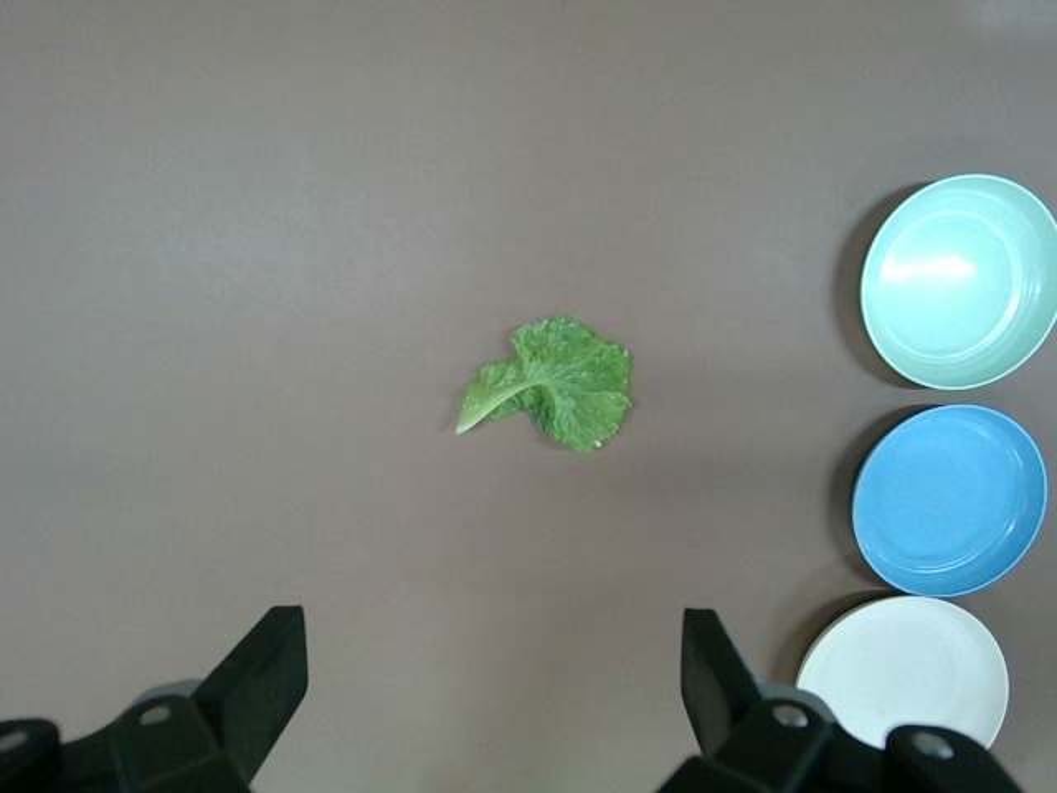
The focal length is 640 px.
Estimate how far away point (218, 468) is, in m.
0.61
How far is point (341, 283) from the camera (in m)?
0.59
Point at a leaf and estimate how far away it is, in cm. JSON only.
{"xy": [567, 375], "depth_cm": 59.8}
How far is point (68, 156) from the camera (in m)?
0.56
